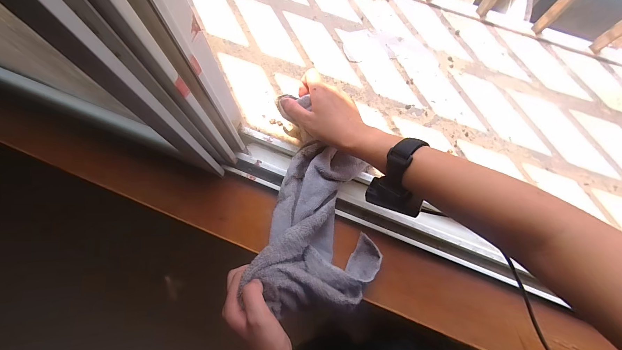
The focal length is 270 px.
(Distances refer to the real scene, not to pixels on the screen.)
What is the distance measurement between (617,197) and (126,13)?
758 mm

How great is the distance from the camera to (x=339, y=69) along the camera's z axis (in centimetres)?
55.4

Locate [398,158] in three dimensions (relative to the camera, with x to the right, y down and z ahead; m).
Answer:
(0.099, -0.019, 0.308)

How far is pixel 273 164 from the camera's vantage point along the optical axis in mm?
450

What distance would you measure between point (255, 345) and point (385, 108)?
0.444 m

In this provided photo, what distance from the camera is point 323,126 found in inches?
14.63

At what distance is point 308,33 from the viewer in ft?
1.910

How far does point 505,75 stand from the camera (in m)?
0.577

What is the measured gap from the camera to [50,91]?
16.37 inches

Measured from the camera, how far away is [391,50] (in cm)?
57.3

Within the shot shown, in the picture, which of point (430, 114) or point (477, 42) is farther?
point (477, 42)

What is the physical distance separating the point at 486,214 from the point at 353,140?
167 millimetres

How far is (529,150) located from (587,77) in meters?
0.248

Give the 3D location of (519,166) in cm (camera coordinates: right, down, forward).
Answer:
(38.8, -1.7, 50.7)

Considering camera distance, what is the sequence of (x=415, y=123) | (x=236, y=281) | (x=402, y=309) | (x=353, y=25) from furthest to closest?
(x=353, y=25)
(x=415, y=123)
(x=402, y=309)
(x=236, y=281)

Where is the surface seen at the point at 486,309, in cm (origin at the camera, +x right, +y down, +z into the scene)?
(25.0, 19.1, 38.7)

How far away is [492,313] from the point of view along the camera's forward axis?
38.5cm

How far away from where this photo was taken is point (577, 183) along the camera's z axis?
503mm

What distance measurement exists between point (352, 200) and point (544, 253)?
0.238m

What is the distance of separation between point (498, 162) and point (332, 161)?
0.330 meters

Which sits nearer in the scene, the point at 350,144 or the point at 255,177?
the point at 350,144

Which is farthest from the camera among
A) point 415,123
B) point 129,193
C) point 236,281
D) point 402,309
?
point 415,123
